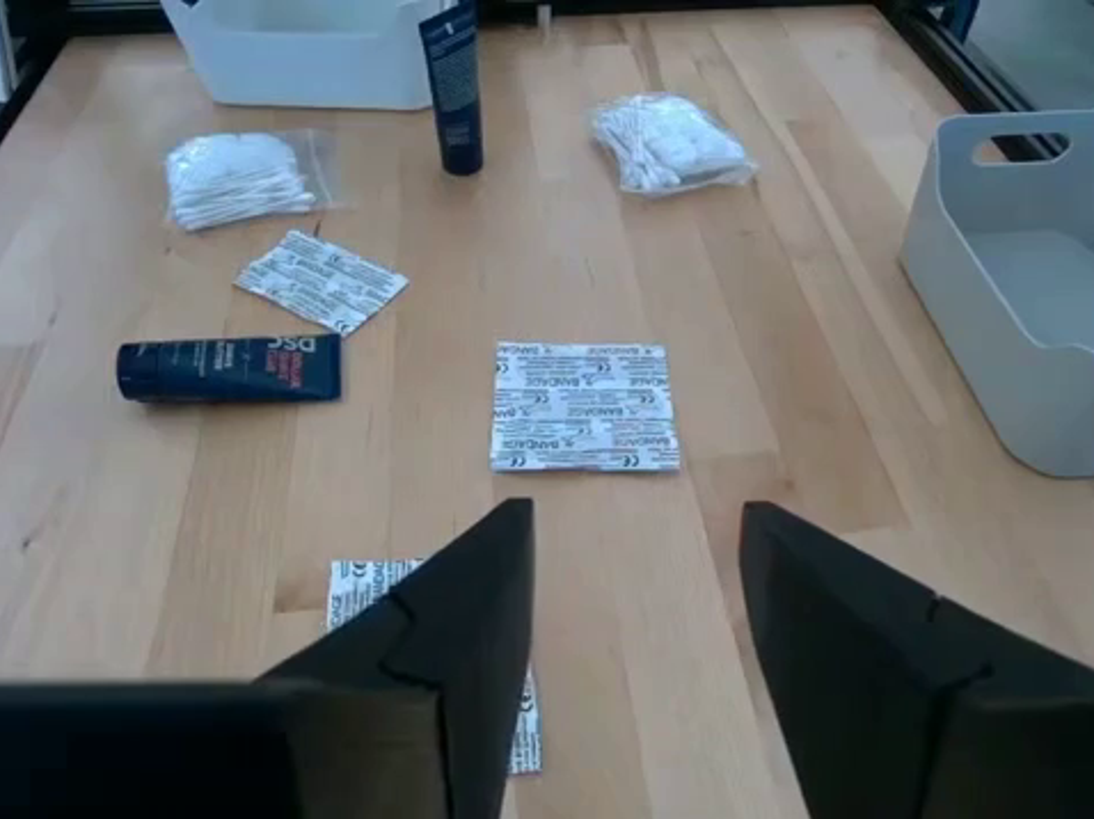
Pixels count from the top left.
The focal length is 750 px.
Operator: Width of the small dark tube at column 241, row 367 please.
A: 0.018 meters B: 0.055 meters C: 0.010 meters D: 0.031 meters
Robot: D
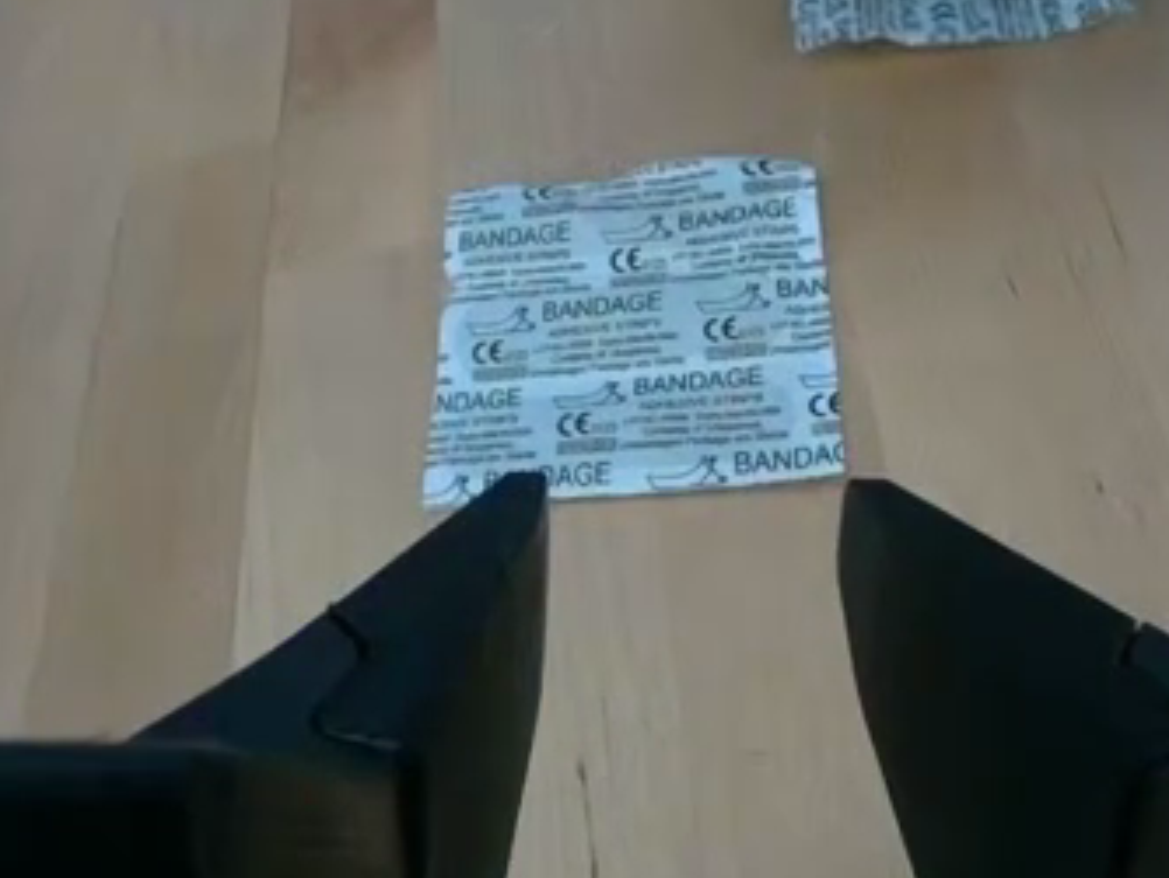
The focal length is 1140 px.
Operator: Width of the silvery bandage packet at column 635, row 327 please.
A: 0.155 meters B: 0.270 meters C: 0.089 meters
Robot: C
